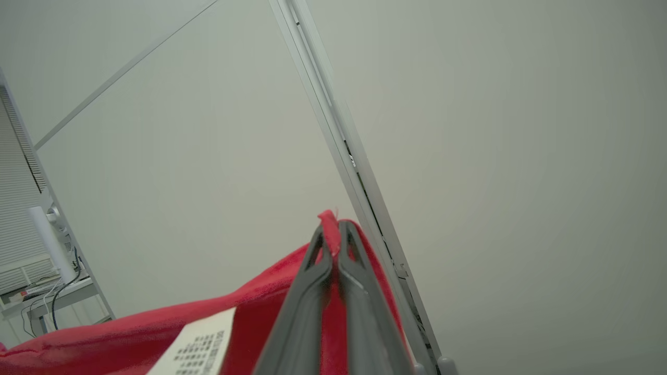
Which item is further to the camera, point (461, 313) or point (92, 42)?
point (92, 42)

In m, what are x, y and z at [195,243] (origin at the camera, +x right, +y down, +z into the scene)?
(-0.403, 0.105, 0.744)

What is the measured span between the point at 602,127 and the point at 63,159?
1.31 meters

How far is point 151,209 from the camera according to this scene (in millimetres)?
768

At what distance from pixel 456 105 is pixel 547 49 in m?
0.19

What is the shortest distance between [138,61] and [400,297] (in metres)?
0.95

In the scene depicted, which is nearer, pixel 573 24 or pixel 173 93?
pixel 573 24

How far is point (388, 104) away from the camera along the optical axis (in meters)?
0.57

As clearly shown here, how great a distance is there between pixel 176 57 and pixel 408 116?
624mm

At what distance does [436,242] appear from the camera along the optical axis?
1.889 feet

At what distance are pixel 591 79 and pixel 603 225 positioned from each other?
0.906 ft

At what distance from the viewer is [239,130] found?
25.82 inches

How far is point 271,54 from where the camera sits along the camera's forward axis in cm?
60.8

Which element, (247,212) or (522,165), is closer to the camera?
(522,165)

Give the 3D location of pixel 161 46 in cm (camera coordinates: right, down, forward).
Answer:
(-46.8, -43.6, 68.1)

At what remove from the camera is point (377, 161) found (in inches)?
23.30

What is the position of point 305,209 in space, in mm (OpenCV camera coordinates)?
(-72, 4, 645)

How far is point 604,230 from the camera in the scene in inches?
18.70

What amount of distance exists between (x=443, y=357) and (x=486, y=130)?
524mm

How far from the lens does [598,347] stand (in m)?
0.50

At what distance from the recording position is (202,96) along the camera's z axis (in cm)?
66.8
